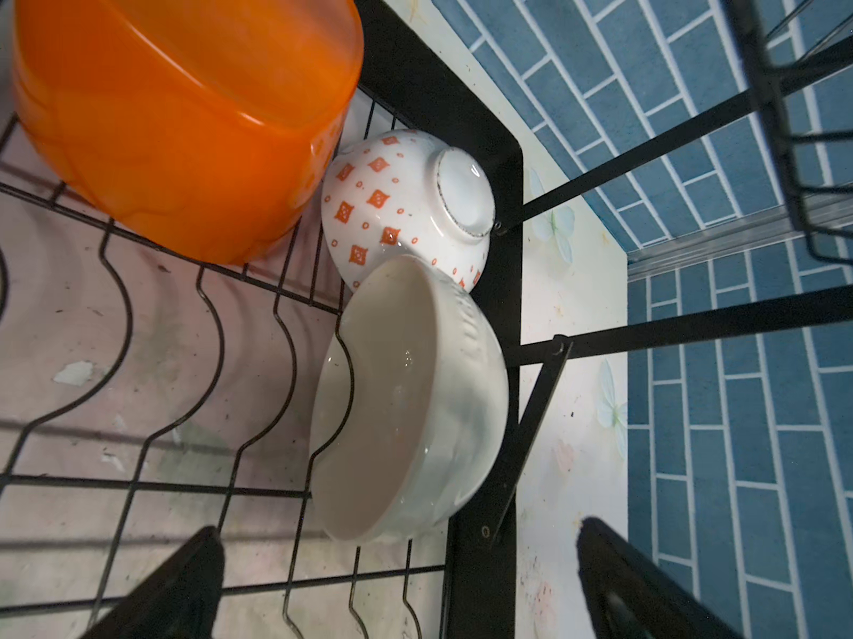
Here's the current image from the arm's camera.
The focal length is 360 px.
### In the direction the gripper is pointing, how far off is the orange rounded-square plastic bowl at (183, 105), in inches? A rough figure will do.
2 in along the approach axis.

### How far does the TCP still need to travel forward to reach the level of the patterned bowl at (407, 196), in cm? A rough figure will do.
13 cm ahead.

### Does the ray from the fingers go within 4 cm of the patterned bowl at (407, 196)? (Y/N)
N

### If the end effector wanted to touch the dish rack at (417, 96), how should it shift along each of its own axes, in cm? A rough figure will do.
The gripper should go 2 cm to the right, 11 cm up and 23 cm forward.

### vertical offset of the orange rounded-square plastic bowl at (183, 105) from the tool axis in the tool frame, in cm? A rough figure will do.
It's 10 cm up.

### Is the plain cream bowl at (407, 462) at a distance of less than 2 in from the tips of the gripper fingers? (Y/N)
Y

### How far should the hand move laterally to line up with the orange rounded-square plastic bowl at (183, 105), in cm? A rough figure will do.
It's 6 cm to the left.

